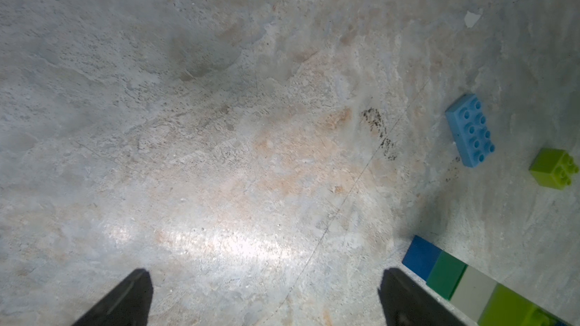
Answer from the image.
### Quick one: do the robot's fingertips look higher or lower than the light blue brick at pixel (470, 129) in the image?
lower

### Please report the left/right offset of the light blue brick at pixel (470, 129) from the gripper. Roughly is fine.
right by 20 centimeters

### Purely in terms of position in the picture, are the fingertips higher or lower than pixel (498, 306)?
higher

